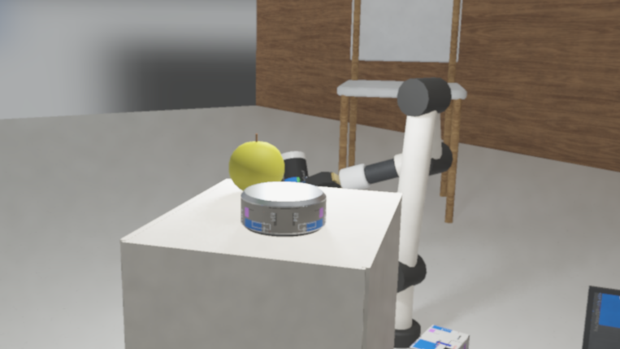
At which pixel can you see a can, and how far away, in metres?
[283, 209], 0.567 metres

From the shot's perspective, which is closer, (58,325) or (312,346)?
(312,346)

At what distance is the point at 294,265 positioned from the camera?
516 mm

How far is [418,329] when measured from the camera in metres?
1.290

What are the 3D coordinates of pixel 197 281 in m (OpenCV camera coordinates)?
(-0.099, 0.094, 0.541)

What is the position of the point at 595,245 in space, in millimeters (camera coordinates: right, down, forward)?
(897, 223, 1972)

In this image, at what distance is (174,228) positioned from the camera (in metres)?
0.596

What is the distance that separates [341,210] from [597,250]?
59.73 inches

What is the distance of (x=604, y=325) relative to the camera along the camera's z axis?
1.059 meters

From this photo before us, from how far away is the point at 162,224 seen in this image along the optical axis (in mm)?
605

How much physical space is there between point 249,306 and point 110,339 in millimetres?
855

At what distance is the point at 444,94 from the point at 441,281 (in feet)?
2.103

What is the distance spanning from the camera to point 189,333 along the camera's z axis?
0.554 metres

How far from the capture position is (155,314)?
1.834 ft

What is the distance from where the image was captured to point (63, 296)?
4.848ft

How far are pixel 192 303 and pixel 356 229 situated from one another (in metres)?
0.172
